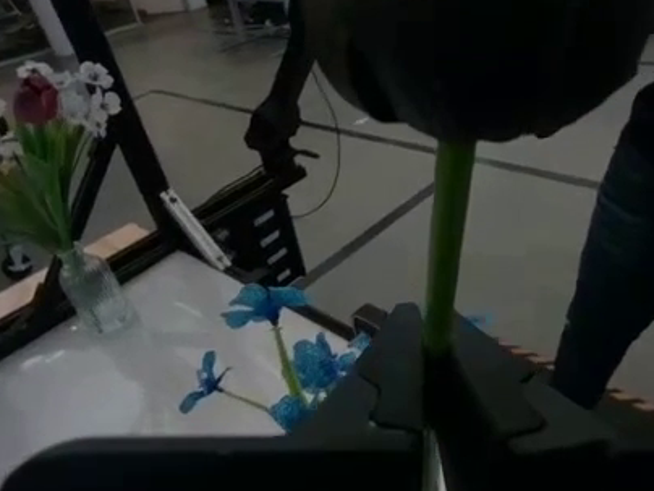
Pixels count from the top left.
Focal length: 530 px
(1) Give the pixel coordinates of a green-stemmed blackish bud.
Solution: <488, 31>
